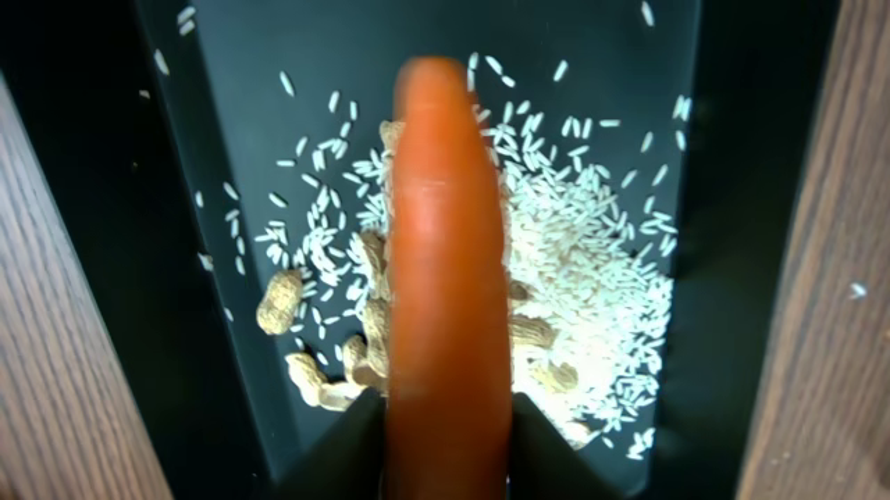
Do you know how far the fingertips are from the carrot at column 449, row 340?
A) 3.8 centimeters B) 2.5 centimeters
B
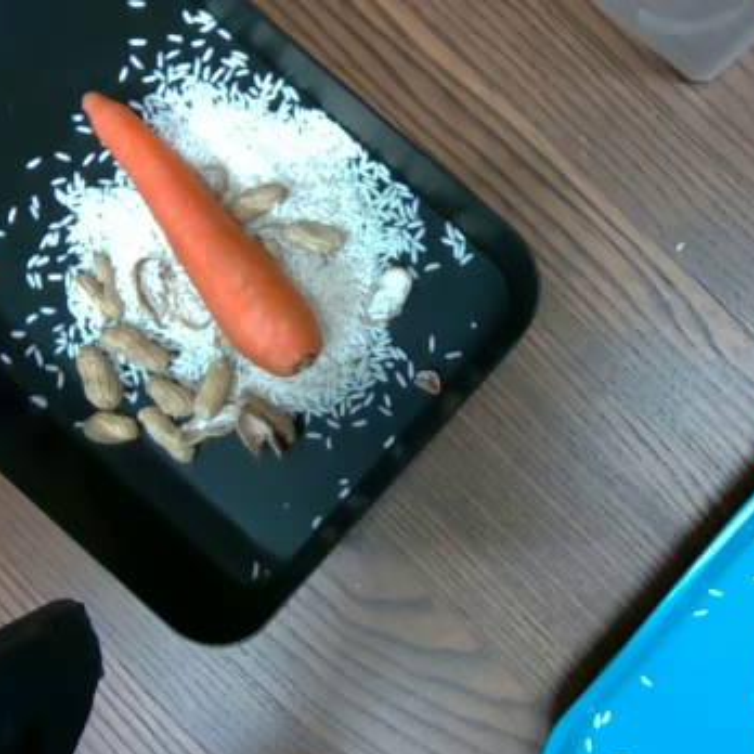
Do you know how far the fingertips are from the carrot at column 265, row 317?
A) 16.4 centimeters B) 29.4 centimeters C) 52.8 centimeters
A
